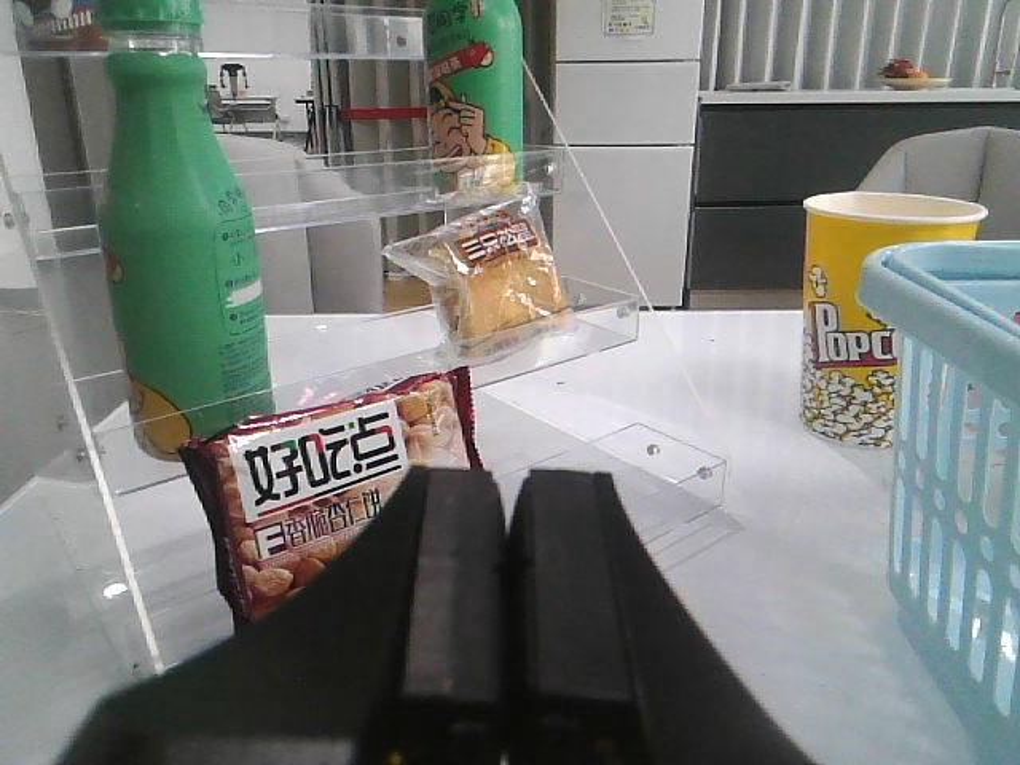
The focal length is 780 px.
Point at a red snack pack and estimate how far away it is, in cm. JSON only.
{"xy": [292, 485], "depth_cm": 34.3}
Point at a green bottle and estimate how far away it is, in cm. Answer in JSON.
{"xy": [176, 215], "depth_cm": 33.2}
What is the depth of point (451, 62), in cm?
49.6
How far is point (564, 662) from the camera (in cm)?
7.3
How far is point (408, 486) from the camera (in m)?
0.108
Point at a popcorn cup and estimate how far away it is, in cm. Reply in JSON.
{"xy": [848, 373], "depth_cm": 57.8}
